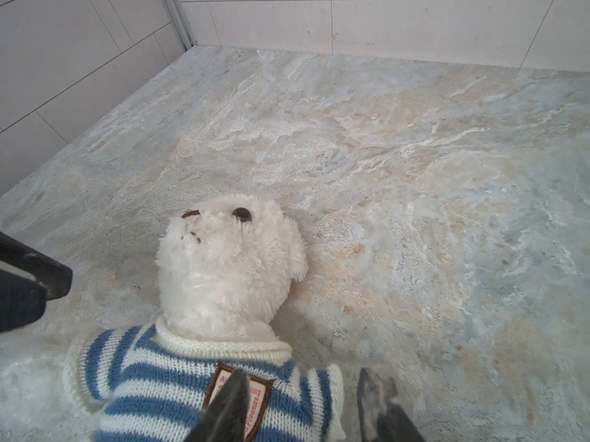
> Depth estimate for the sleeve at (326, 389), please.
Around 15.0 centimetres.
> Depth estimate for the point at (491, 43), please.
Around 43.0 centimetres.
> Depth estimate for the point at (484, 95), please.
Around 38.0 centimetres.
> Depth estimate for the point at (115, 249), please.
Around 32.3 centimetres.
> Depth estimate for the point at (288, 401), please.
Around 13.7 centimetres.
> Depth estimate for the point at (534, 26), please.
Around 39.6 centimetres.
